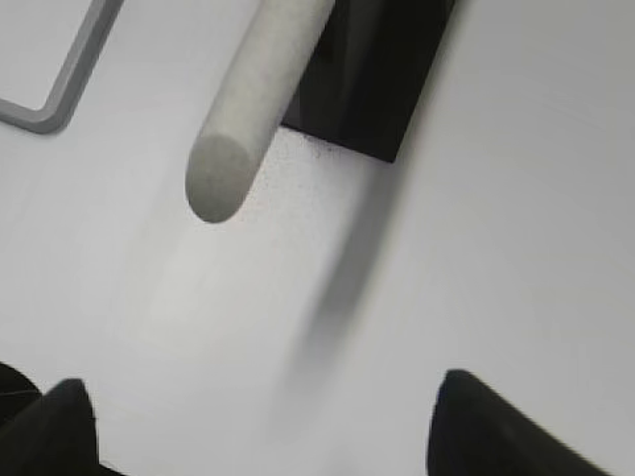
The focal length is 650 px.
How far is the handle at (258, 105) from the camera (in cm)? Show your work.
Actual size ≈ 1.8 cm
Endpoints: (221, 87), (283, 117)
Apparent size = √((283 - 221)² + (117 - 87)²) = 69 px
Distance from the camera = focal length · actual size / apparent size = 650 · 1.8 / 69 = 17.0 cm
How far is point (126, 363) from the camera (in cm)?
31.1
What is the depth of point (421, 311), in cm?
30.4
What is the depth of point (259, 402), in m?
0.304
